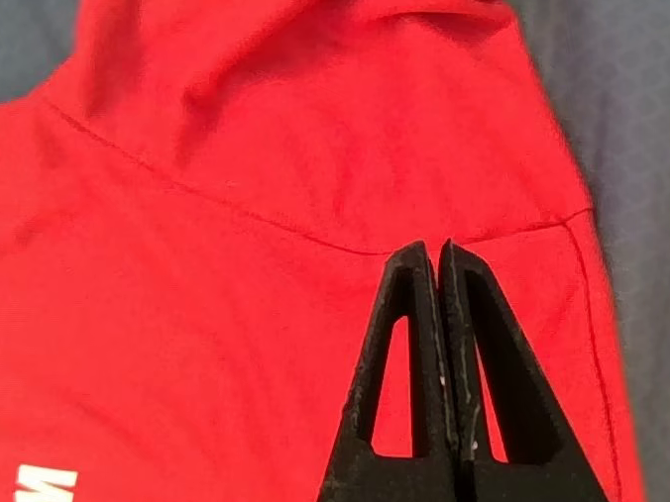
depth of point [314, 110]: 22.5 cm
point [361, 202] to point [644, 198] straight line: 9.1 cm
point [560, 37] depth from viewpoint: 21.2 cm
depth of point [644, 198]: 19.2 cm
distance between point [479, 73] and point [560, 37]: 3.1 cm
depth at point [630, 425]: 18.6 cm
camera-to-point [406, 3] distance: 21.2 cm
